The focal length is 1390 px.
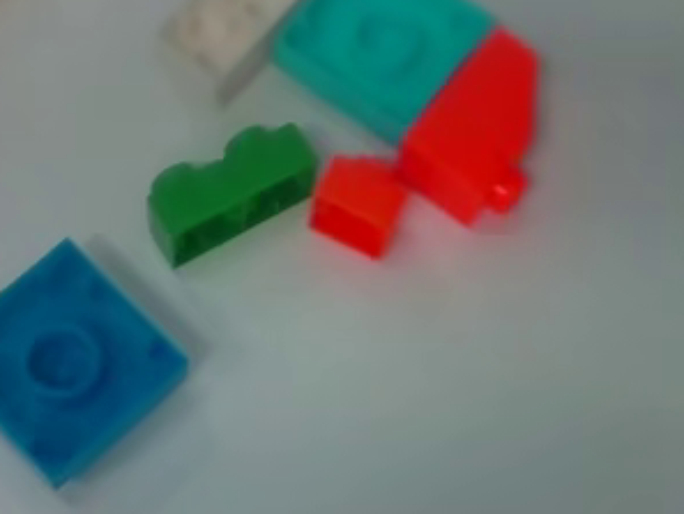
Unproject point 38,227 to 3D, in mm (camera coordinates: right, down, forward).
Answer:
(-56, -5, 263)

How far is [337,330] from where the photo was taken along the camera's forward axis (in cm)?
26.1

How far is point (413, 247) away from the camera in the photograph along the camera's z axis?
10.60 inches

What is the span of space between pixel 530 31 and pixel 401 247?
57mm

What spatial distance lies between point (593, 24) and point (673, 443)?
9.1 cm

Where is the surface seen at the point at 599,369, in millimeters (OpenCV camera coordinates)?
(49, 21, 263)

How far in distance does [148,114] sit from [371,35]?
46 millimetres

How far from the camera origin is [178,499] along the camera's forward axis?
0.245 m

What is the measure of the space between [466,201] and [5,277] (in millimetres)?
87

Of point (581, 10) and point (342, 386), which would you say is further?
point (581, 10)

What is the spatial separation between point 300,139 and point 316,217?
0.015m

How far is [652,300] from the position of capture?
27.0 cm

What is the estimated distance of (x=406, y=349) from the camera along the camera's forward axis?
0.261 meters

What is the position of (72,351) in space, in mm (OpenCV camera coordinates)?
(-47, 16, 243)

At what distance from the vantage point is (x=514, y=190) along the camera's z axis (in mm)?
261

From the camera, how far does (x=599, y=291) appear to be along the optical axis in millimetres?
270

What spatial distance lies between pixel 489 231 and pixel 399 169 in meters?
0.021

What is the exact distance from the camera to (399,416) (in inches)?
10.05

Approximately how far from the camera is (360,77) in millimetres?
271
